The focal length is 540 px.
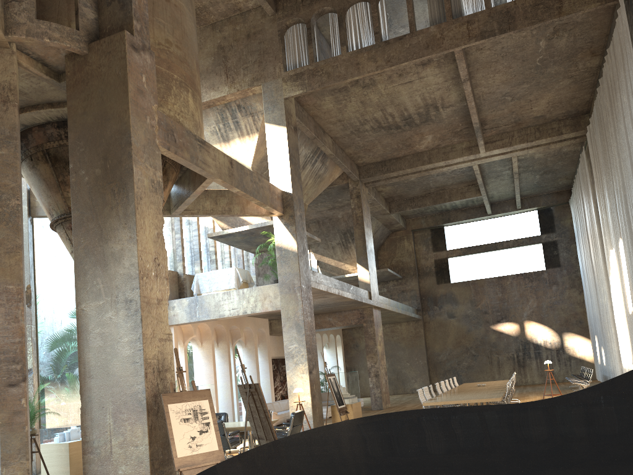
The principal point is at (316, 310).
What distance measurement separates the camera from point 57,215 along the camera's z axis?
33.2 ft

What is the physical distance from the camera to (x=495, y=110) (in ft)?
56.9

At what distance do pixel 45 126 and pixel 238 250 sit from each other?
11.3 m

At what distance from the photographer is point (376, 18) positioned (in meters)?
13.4

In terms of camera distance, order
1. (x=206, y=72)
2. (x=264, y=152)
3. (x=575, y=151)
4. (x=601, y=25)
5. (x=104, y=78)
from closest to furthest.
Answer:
(x=104, y=78)
(x=601, y=25)
(x=206, y=72)
(x=264, y=152)
(x=575, y=151)

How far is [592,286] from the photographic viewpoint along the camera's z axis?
71.6 feet

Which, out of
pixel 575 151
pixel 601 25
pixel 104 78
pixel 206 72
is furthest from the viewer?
pixel 575 151

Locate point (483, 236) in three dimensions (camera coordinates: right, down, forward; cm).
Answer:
(1737, -773, 5645)

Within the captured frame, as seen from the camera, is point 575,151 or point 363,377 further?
point 363,377

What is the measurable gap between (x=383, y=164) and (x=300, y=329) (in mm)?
9839

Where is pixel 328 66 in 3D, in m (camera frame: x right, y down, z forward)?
(0.31, -6.22, 13.82)

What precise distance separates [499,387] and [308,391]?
5221mm

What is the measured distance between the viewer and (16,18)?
7153mm

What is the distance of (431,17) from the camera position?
43.6ft

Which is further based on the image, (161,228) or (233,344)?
(233,344)

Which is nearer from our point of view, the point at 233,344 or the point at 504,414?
the point at 504,414

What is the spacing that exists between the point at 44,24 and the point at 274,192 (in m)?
6.84

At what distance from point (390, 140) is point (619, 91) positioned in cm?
787

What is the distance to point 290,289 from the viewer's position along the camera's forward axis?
13771mm

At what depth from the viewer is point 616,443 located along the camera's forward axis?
0.86 metres

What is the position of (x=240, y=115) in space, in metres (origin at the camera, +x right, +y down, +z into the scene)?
(-2.17, -5.54, 15.44)

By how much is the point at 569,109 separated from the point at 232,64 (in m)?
11.0

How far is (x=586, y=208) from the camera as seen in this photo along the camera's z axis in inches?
815
